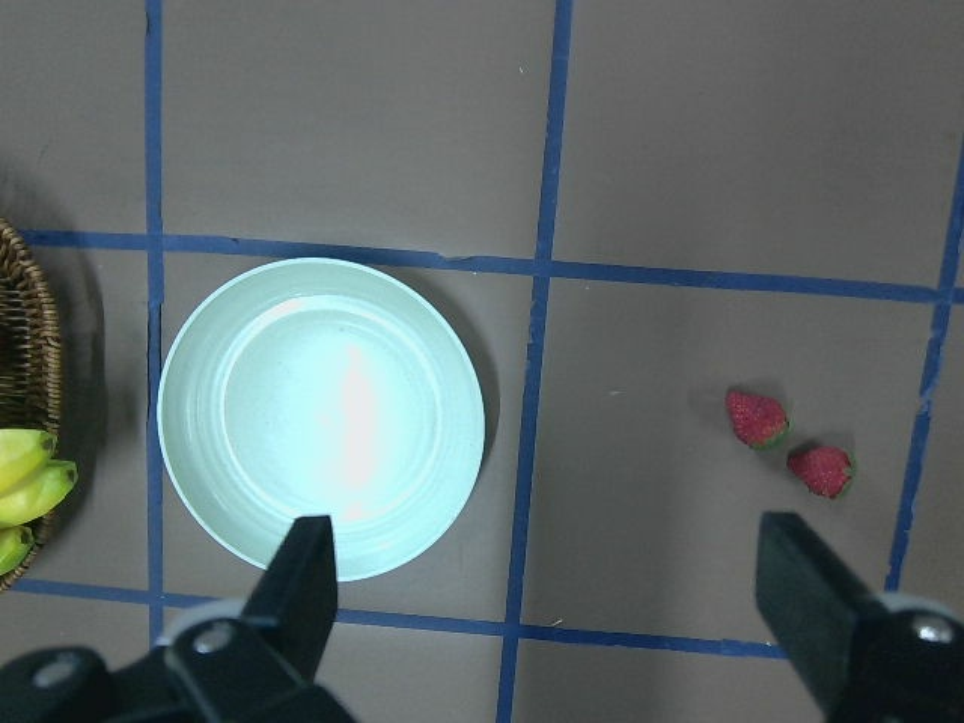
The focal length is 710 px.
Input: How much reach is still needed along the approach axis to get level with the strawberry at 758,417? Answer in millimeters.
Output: That'd be 245 mm.
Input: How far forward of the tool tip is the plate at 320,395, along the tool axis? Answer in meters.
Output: Approximately 0.270 m.
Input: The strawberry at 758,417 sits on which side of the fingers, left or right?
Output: For the strawberry at 758,417, it's right.
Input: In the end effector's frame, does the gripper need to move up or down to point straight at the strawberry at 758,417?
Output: Move the gripper down.
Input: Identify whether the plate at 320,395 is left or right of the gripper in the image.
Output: left
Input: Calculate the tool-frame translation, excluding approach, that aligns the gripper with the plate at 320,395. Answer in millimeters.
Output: Go 125 mm to the left and 40 mm down.
